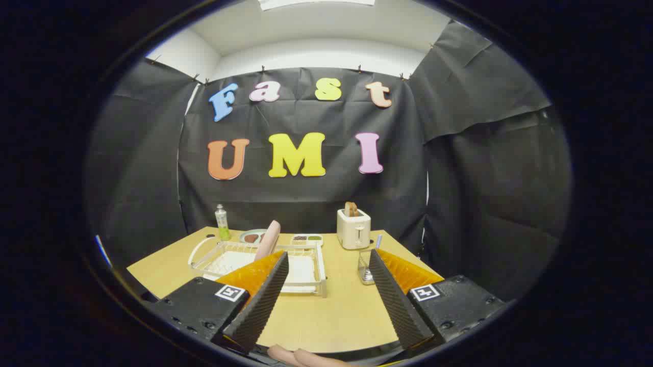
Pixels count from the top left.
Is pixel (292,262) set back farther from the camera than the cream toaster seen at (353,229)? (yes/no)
no
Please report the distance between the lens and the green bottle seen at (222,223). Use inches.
roughly 26.4 inches
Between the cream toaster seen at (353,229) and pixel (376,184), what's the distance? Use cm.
roughly 46.4 centimeters
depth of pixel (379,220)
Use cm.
roughly 102.5 centimeters
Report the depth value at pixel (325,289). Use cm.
roughly 35.5 centimeters
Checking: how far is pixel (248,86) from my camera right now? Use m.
roughly 0.877 meters
